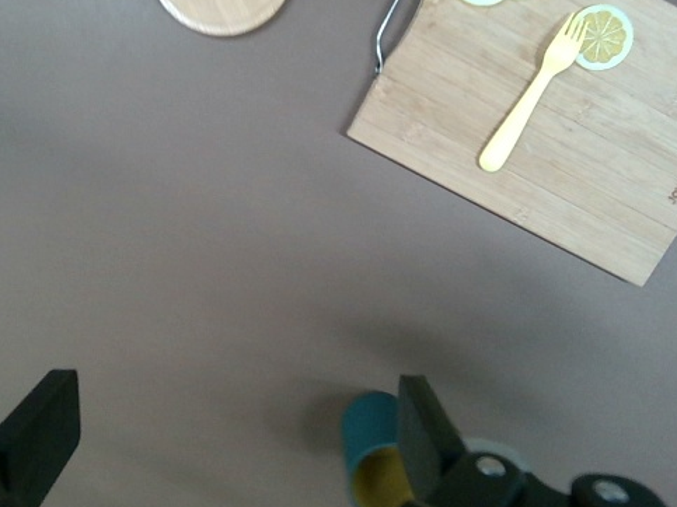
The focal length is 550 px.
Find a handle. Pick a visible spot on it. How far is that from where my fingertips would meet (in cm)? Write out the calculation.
Where the fingertips would meet: at (239, 403), depth ≈ 16.4 cm
Handle: at (501, 146), depth ≈ 50.7 cm
Forward = object depth - fingertip depth = 50.7 - 16.4 = 34.3 cm
Right of the fingertips ≈ 22.3 cm
Down from the fingertips ≈ -11.1 cm
Distance = √(forward² + right² + down²) = √(34.3² + 22.3² + (-11.1)²) = 42.4 cm
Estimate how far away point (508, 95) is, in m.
0.508
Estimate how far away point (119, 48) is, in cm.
52.1
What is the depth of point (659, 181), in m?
0.519
